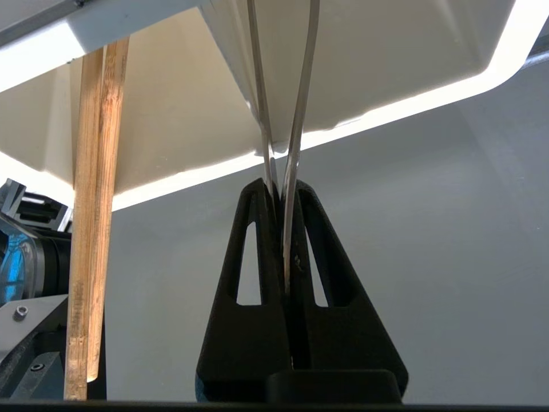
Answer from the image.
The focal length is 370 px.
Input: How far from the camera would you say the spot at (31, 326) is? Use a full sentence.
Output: Seen from the camera, the spot at (31, 326) lies at a depth of 30.1cm.
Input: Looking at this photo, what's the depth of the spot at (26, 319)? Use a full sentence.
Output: The camera's distance to the spot at (26, 319) comes out to 30.2cm.
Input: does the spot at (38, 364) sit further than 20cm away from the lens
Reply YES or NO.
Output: YES
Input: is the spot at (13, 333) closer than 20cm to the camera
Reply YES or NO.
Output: NO
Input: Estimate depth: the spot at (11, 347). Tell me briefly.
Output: From the lens, the spot at (11, 347) is about 28.0cm away.
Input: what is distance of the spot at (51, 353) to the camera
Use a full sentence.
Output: In this image, the depth of the spot at (51, 353) is roughly 30.9cm.
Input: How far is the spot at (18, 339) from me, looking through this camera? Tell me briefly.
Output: The depth of the spot at (18, 339) is 28.6cm.
